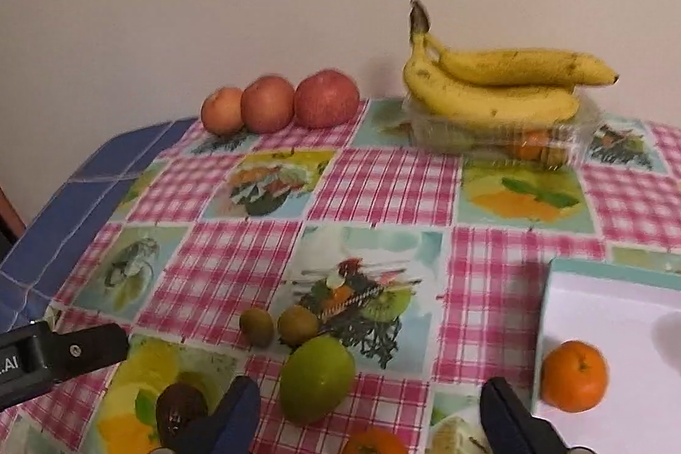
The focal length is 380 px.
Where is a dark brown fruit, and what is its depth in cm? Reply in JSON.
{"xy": [181, 404], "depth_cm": 20.1}
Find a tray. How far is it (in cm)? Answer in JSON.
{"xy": [678, 373], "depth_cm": 17.8}
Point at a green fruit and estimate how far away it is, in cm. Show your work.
Position in the image: (318, 373)
Endpoints: (283, 411), (346, 348)
Apparent size = sqrt((346 - 283)^2 + (411 - 348)^2) = 89 px
Physical size: about 5.0 cm
Distance = focal length * physical size / apparent size = 380 * 5.0 / 89 = 21.3 cm
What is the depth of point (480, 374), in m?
0.214
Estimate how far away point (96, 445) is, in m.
0.214
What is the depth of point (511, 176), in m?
0.318
